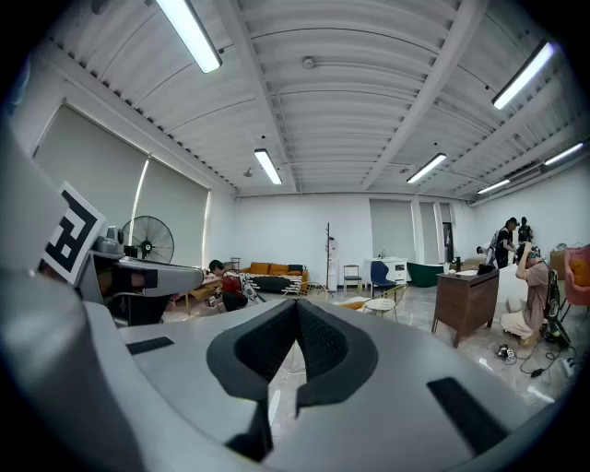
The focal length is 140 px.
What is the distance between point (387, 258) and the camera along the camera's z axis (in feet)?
10.81

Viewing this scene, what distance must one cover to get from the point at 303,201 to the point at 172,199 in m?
3.23

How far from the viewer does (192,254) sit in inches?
109.31

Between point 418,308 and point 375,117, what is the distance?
10.278ft

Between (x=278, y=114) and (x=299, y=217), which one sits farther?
(x=299, y=217)

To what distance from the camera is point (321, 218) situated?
3.85m

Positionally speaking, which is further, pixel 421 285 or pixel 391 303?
pixel 421 285

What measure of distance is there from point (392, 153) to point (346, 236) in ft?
7.54

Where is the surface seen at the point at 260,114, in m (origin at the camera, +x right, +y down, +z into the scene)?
(-0.522, -1.580, 1.579)

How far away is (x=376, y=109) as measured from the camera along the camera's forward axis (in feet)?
4.48

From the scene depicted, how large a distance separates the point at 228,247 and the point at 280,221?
1.75 meters

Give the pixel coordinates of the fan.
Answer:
(148, 241)

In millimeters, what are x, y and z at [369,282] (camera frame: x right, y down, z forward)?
(1830, 1387, 3228)

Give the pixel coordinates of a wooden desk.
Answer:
[469, 300]

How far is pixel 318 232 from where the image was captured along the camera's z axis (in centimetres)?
380.6

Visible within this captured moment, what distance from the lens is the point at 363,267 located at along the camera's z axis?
345.4 centimetres

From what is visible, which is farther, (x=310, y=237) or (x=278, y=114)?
(x=310, y=237)

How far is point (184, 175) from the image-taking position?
8.014ft

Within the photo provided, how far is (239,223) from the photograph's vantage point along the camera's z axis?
4142 millimetres
